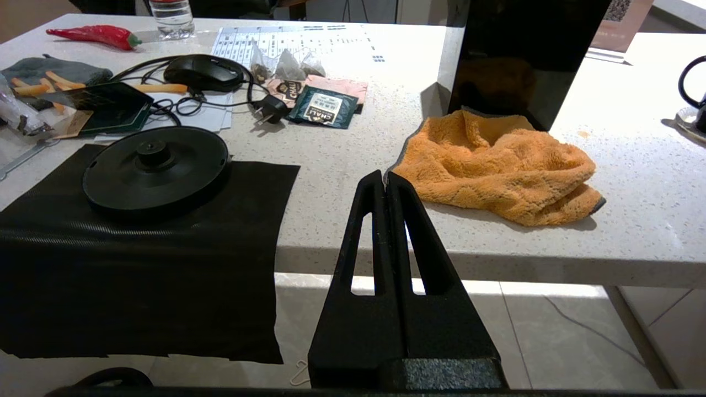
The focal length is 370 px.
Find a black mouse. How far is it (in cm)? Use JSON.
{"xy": [199, 70], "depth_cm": 50.2}
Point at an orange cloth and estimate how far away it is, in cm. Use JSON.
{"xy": [481, 163], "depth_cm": 36.8}
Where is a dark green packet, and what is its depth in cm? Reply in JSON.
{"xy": [324, 106], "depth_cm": 46.8}
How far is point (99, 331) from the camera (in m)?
0.349
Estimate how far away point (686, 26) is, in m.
0.981
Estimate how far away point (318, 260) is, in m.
0.316
